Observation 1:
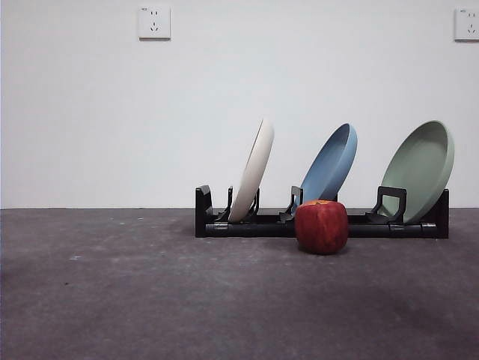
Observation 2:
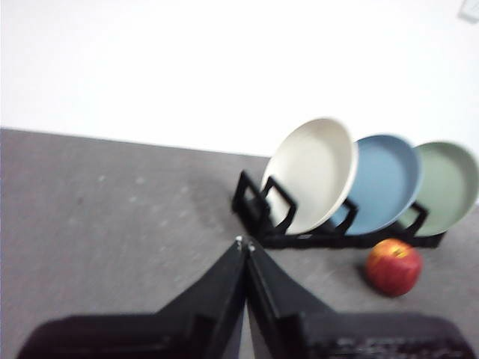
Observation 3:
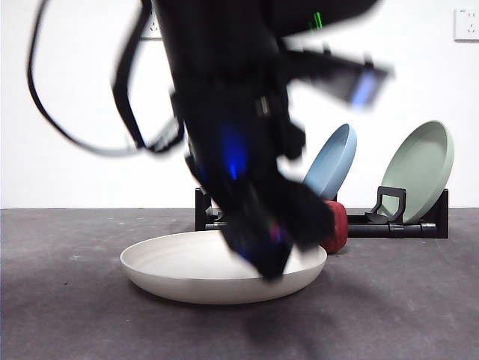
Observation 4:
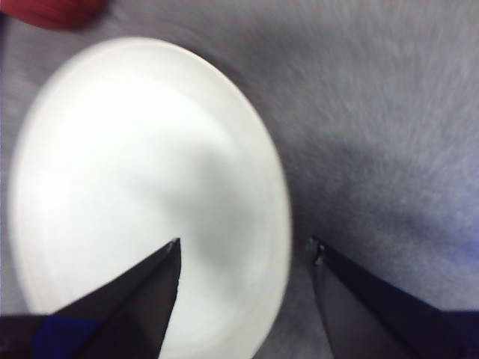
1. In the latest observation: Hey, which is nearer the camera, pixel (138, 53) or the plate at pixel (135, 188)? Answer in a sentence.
Comparing pixel (138, 53) and the plate at pixel (135, 188), the smaller distance from the camera belongs to pixel (138, 53).
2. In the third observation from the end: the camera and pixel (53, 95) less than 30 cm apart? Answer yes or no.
No
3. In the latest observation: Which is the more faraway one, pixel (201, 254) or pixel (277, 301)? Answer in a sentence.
Comparing pixel (201, 254) with pixel (277, 301), the object at greater depth is pixel (201, 254).
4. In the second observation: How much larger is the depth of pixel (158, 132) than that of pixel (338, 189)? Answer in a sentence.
Pixel (158, 132) is farther from the camera than pixel (338, 189) by 28.2 cm.
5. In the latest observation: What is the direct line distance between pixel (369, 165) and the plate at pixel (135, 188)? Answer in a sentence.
The real-world distance between pixel (369, 165) and the plate at pixel (135, 188) is approximately 13.9 cm.
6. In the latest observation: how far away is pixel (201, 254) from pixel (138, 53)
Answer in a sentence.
Pixel (138, 53) and pixel (201, 254) are 11.5 cm apart.
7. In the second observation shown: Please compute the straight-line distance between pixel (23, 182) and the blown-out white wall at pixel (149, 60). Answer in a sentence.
The vector from pixel (23, 182) to the blown-out white wall at pixel (149, 60) has a length of 34.3 cm.
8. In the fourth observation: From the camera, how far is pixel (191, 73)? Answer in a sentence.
Pixel (191, 73) is at a depth of 17.1 cm.
